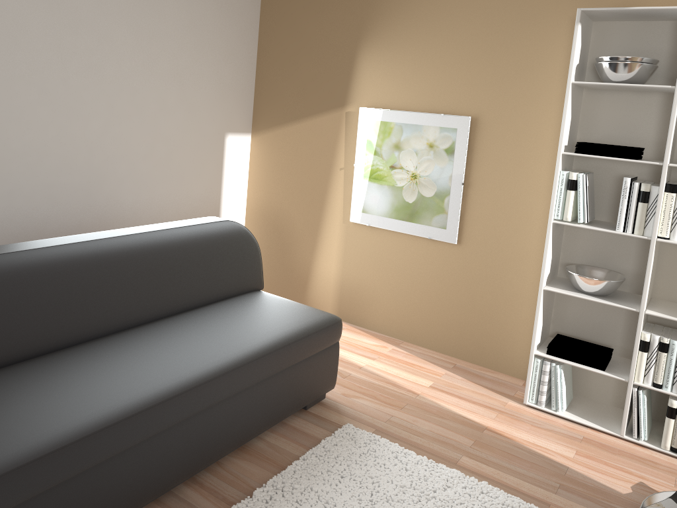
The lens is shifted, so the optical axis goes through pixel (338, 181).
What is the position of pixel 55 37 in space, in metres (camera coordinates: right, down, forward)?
(-1.57, -0.80, 3.23)

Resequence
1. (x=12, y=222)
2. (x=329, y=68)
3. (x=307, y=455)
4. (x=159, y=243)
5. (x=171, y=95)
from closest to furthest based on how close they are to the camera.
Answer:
(x=307, y=455), (x=159, y=243), (x=12, y=222), (x=171, y=95), (x=329, y=68)

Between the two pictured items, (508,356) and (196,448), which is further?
(508,356)

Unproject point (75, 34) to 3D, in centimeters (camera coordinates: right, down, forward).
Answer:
(-150, -84, 332)

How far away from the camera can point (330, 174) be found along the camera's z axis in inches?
168

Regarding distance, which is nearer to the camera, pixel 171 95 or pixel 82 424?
pixel 82 424

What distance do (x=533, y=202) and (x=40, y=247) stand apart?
262 centimetres

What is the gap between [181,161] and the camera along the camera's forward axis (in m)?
4.10

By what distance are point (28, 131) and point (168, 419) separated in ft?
6.25

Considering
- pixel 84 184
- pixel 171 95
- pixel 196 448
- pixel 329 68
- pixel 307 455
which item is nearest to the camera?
pixel 196 448

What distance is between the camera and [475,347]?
12.2ft

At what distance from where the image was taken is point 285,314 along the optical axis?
295 centimetres

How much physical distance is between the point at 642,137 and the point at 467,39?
1169mm

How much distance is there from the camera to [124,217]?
377cm

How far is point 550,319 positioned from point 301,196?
1952mm

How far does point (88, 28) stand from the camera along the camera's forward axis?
3380mm

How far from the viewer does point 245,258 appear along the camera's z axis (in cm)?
329

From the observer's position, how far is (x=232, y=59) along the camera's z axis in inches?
172

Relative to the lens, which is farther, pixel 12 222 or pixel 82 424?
pixel 12 222

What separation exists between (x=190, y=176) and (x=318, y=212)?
38.3 inches

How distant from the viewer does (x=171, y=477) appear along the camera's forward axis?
7.14ft

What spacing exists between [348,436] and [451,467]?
1.56 feet

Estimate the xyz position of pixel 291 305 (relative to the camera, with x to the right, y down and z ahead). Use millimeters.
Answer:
(-252, 657, 3105)
